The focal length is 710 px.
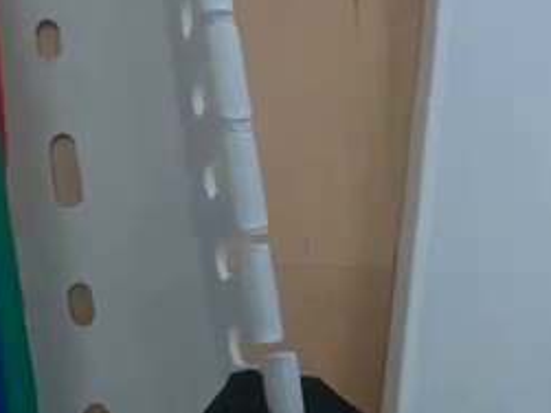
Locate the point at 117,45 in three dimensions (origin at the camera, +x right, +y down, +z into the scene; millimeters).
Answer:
(-27, -27, 124)

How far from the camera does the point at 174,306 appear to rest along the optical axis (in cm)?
11.7

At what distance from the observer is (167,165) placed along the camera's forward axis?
120 mm

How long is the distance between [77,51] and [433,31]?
2.73 inches

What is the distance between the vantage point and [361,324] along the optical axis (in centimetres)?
13.7

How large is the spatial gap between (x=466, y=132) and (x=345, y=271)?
0.036m

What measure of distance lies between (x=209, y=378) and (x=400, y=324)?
42 mm

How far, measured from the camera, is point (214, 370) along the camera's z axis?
0.115 m

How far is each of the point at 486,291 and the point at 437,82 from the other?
0.042m

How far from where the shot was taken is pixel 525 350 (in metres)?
0.142

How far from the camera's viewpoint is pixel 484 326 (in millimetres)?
141

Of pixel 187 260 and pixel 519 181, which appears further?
pixel 519 181

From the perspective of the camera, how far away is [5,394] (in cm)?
10.8

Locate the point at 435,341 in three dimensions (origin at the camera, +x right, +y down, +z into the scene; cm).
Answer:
(3.0, 2.6, 13.8)

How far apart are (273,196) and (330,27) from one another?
35 millimetres

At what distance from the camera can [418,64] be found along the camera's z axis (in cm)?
14.6

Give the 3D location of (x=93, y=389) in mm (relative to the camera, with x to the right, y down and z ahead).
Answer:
(-30, 30, 115)

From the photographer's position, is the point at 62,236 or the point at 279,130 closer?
the point at 62,236

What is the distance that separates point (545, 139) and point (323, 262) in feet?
0.169

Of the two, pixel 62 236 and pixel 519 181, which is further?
pixel 519 181

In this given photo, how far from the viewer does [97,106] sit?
12.2 cm
